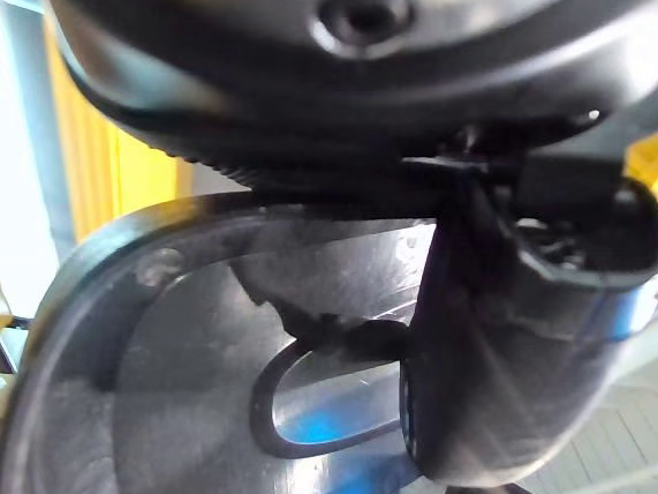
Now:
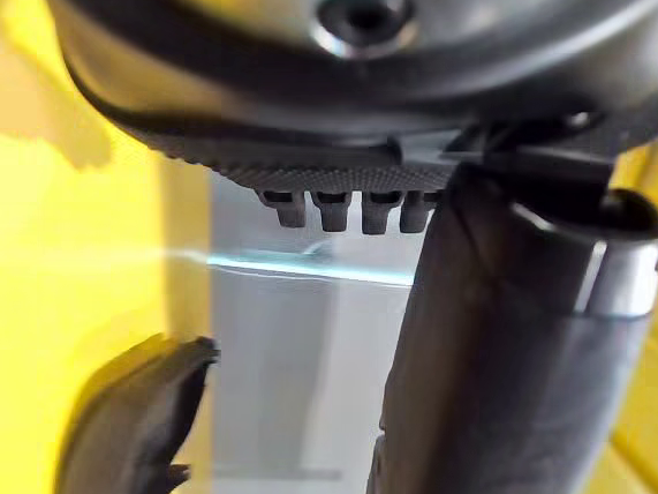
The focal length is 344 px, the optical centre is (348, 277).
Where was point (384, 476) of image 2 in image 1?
on the gripper
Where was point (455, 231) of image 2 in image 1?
on the gripper
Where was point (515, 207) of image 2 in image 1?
on the gripper
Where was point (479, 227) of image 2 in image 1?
on the gripper
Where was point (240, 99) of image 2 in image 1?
on the gripper
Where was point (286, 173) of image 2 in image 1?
on the gripper
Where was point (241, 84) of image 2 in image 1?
on the gripper
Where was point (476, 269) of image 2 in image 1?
on the gripper
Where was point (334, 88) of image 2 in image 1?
on the gripper
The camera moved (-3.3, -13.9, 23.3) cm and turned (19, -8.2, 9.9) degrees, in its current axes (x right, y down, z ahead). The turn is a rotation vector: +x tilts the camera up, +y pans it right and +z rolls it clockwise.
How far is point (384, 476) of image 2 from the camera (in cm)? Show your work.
In image 1: it moves with the camera, so can't triangulate
Depth ≈ 7.6 cm
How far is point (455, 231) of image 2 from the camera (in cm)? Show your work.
In image 1: it moves with the camera, so can't triangulate
Depth ≈ 5.8 cm
